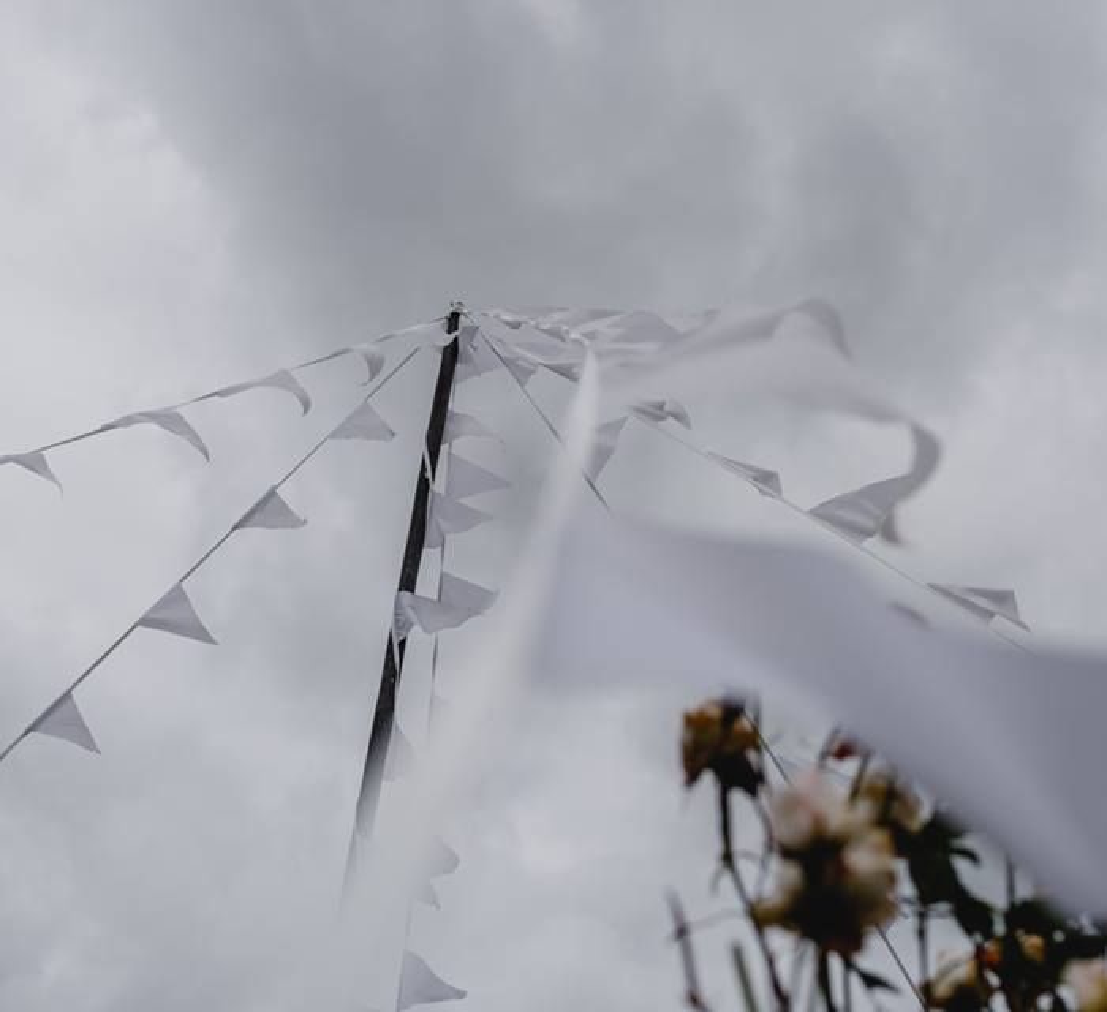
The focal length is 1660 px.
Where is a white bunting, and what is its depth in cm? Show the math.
Pixel: (880, 497)
Edge pixels: (837, 530), (936, 449)
Size in pixels = sqrt((936 - 837)^2 + (530 - 449)^2) = 128 px
Real size: about 26.9 cm
Depth = focal length * real size / size in pixels = 1660 * 26.9 / 128 = 348.9 cm
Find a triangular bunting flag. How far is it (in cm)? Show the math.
Pixel: (166, 424)
Edge pixels: (108, 422), (203, 440)
Size in pixels = sqrt((203 - 108)^2 + (440 - 422)^2) = 97 px
Real size: about 23.2 cm
Depth = focal length * real size / size in pixels = 1660 * 23.2 / 97 = 397.0 cm
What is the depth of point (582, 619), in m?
1.79
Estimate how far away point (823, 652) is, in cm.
176.3
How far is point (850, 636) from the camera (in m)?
1.77
